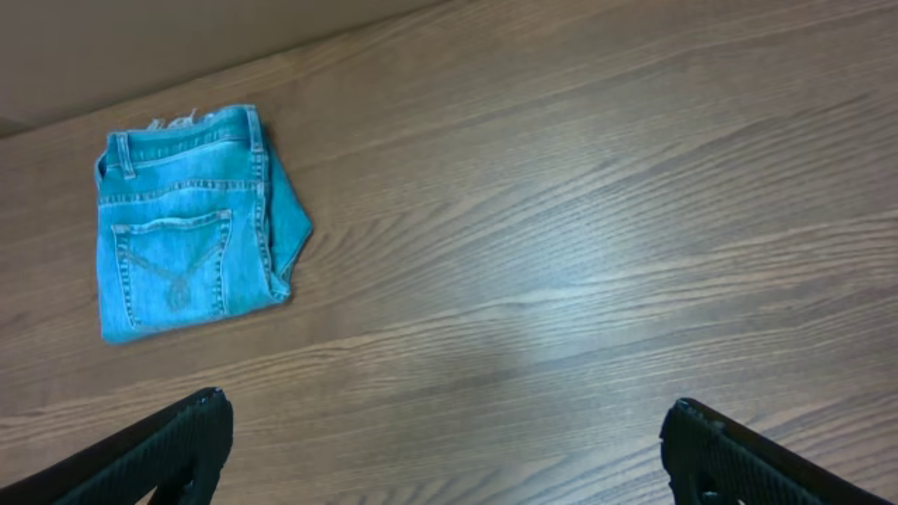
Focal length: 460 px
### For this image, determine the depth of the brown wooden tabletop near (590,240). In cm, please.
About 48.3 centimetres from the camera.

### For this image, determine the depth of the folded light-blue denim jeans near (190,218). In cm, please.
About 49.6 centimetres from the camera.

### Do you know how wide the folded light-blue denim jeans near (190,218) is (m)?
My estimate is 0.225 metres.

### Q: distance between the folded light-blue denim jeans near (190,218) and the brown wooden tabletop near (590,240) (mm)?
It comes to 433 millimetres.

